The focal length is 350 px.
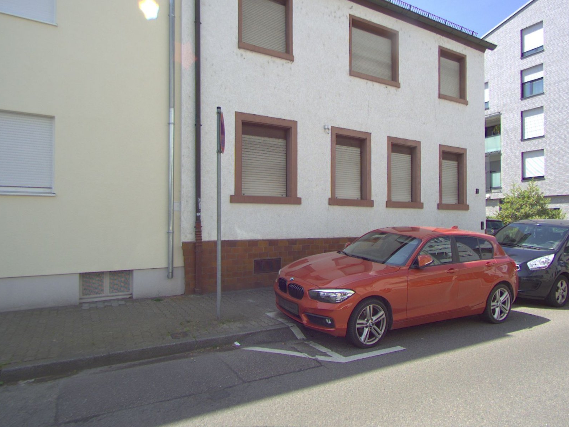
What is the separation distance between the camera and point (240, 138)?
7.55m

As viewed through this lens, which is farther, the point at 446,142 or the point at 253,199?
the point at 446,142

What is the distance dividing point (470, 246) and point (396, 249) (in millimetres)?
1169

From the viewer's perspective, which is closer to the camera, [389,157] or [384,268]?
[384,268]

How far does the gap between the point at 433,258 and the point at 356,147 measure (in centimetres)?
433

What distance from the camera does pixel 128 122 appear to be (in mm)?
6350

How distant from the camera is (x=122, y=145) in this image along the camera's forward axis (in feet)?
20.5

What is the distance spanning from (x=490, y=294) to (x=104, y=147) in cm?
691

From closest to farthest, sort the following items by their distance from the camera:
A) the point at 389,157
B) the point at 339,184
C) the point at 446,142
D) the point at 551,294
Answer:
the point at 551,294 < the point at 339,184 < the point at 389,157 < the point at 446,142

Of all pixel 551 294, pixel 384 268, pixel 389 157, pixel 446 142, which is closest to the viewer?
pixel 384 268

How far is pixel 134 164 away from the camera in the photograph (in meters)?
6.36

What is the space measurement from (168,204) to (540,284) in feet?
23.8

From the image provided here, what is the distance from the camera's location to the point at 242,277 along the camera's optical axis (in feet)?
23.9

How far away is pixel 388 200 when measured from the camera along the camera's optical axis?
31.6 ft

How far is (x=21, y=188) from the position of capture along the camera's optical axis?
18.2 ft

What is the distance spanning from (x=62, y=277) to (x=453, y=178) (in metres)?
10.9

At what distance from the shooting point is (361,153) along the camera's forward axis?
9245 millimetres

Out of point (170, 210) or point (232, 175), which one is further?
point (232, 175)

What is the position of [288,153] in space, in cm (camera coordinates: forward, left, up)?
(798, -7, 130)

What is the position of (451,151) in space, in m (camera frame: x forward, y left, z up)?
(11.13, -5.14, 1.85)

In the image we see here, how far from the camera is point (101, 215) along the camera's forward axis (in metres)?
6.09

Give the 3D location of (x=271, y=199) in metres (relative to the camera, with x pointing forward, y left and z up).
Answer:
(7.69, 0.30, 0.30)

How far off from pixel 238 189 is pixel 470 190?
809 cm
